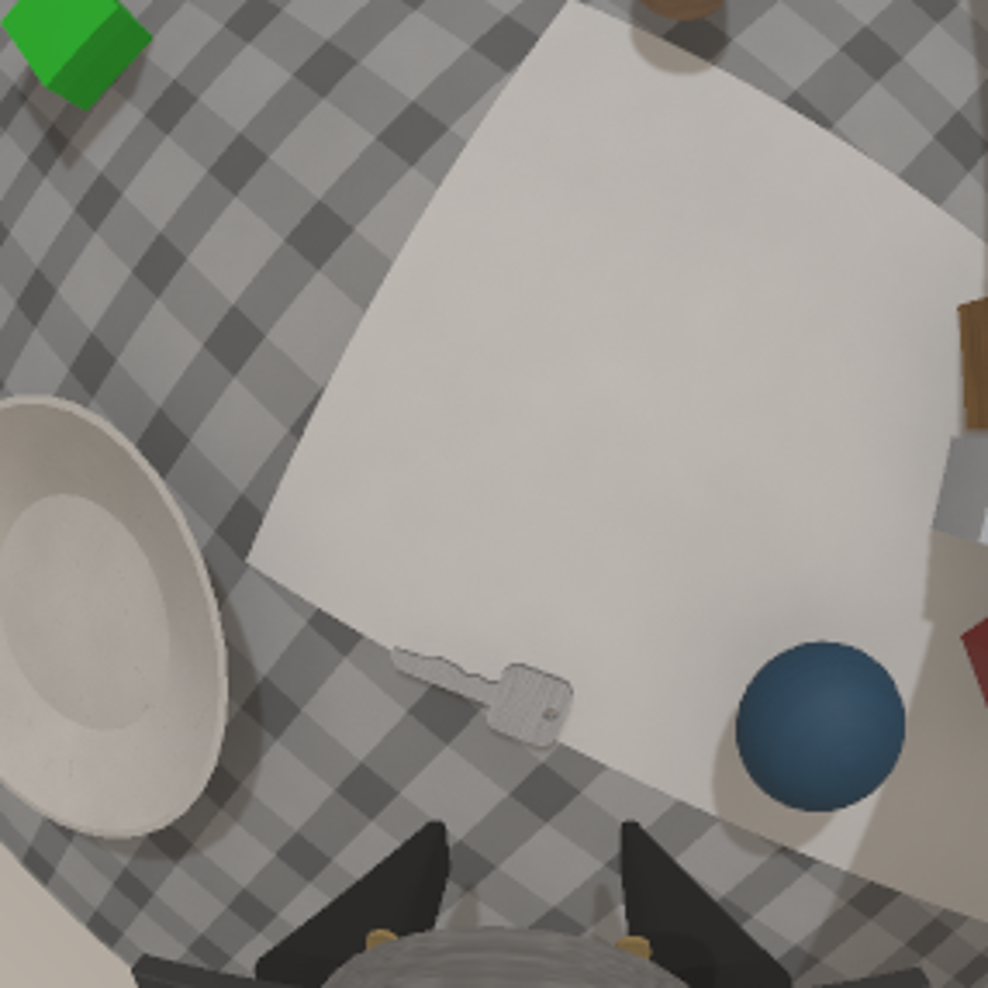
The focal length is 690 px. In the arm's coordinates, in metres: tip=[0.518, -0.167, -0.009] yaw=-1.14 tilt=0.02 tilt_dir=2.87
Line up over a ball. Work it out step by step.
Ball: pixel (820, 727)
Spot straight below the gripper: (546, 741)
Offset right in the image: about 0.069 m
Offset up in the image: about 0.020 m
Image right, in the arm's axes = (cos(yaw), sin(yaw)) = (cos(-1.14), sin(-1.14)) = (0.418, -0.909)
Image up, in the arm's axes = (-sin(yaw), cos(yaw)) = (0.909, 0.418)
Move = offset right * image right + offset up * image up = 0.069 * (0.418, -0.909) + 0.020 * (0.909, 0.418) = (0.047, -0.054) m
Target = tip + move = (0.518, -0.167) + (0.047, -0.054) = (0.565, -0.221) m
Length of the move = sqrt(0.047^2 + (-0.054)^2) = 0.072 m
Lined up to begin with (within 0.02 m)? 0.072 >= 0.02, so no
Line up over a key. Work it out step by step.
Key: pixel (506, 696)
Spot straight below the gripper: (546, 741)
Offset right in the image: about -0.012 m
Offset up in the image: about 0.014 m
Image right, in the arm's axes = (cos(yaw), sin(yaw)) = (cos(-1.14), sin(-1.14)) = (0.418, -0.909)
Image up, in the arm's axes = (-sin(yaw), cos(yaw)) = (0.909, 0.418)
Move = offset right * image right + offset up * image up = -0.012 * (0.418, -0.909) + 0.014 * (0.909, 0.418) = (0.008, 0.017) m
Target = tip + move = (0.518, -0.167) + (0.008, 0.017) = (0.526, -0.150) m
Length of the move = sqrt(0.008^2 + 0.017^2) = 0.019 m
Lined up to begin with (within 0.02 m)? 0.019 < 0.02, so yes
